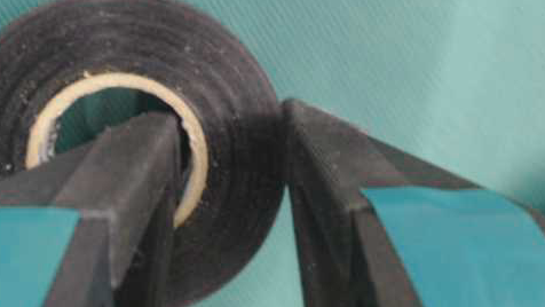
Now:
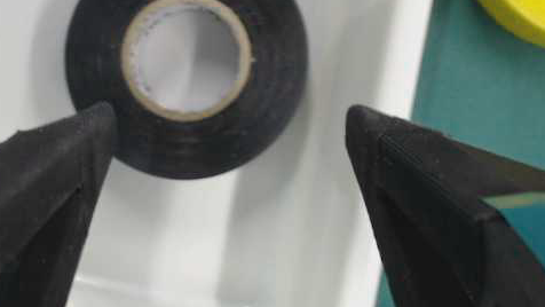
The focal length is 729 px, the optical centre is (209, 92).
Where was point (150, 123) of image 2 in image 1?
out of view
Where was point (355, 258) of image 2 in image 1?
out of view
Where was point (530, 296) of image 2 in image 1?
on the gripper
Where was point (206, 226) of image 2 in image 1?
out of view
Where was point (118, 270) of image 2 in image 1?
out of view
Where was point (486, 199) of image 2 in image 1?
on the gripper
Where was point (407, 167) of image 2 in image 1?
on the gripper
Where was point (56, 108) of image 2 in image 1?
out of view
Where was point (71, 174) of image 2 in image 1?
on the gripper
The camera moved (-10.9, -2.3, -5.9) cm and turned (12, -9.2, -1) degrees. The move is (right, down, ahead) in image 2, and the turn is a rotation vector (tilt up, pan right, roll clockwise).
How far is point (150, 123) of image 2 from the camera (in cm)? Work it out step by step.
Same point in image 1: out of view, so can't triangulate
Depth by eye: about 20.4 cm
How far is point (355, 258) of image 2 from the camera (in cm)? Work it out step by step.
Same point in image 1: out of view, so can't triangulate
Depth by eye: about 18.1 cm
